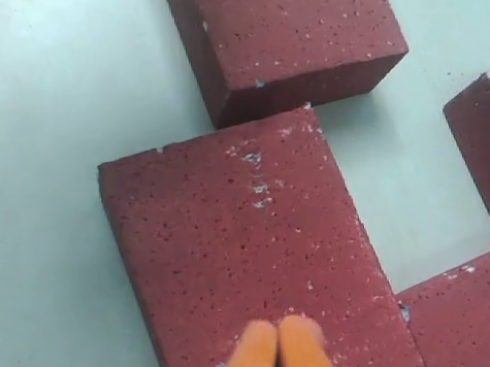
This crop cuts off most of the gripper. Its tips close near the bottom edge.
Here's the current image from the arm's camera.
Relative to the camera, the loose brick sits at a depth of two hundred eighty-three millimetres.
Judging by the wrist camera, the tool tip reaches alignment with the loose brick by moving up.
